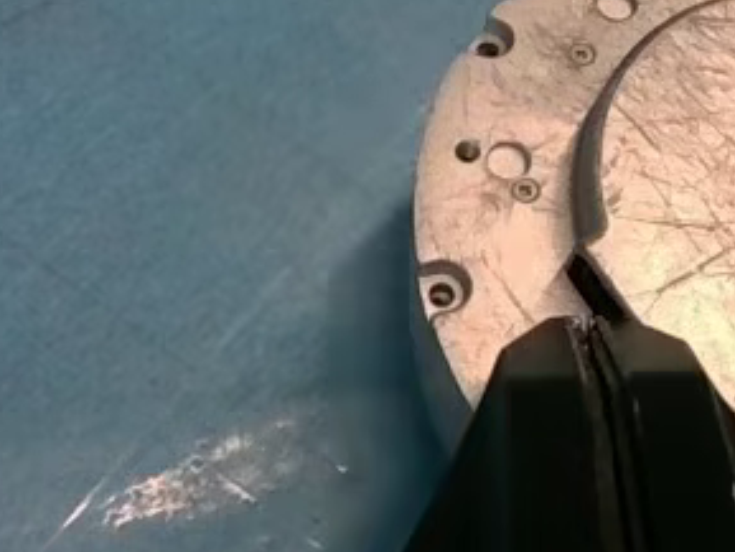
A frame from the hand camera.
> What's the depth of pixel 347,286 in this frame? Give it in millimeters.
147
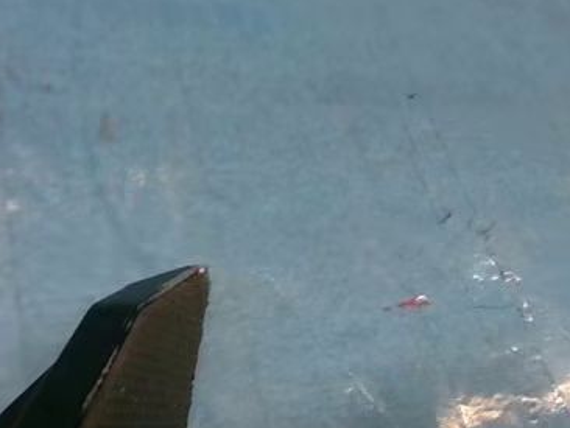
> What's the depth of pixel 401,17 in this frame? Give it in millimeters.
192
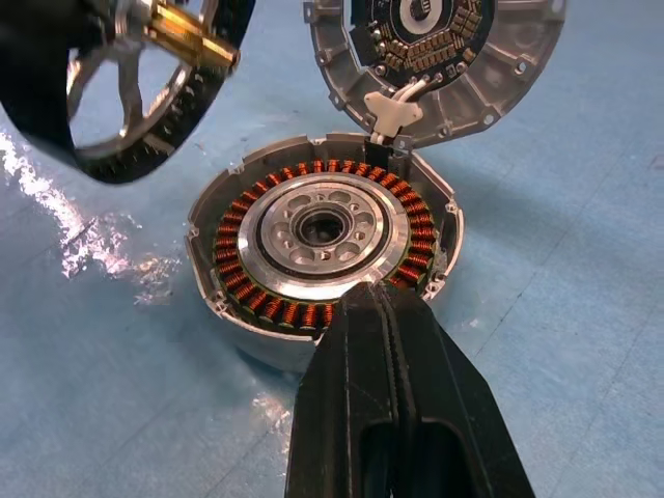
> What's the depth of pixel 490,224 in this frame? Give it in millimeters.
179
